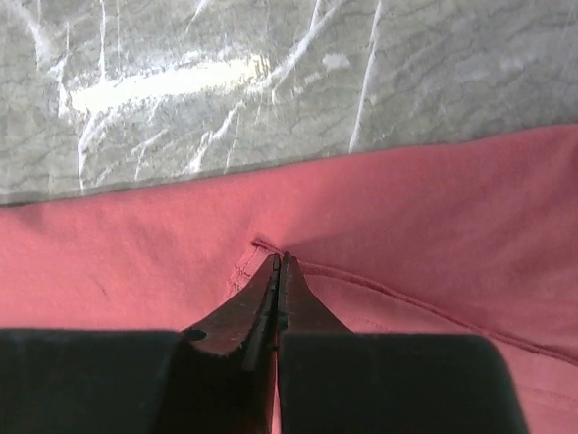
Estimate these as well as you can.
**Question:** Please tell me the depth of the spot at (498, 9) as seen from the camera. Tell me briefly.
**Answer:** Estimated at 122 millimeters.

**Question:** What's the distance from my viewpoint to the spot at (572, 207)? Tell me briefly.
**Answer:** Its depth is about 130 millimeters.

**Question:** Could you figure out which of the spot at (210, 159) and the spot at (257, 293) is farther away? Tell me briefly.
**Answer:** The farther one is the spot at (210, 159).

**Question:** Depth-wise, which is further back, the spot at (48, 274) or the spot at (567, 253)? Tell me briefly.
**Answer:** The spot at (48, 274), I'd say.

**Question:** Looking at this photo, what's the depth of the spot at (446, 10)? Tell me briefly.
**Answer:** Approximately 124 millimeters.

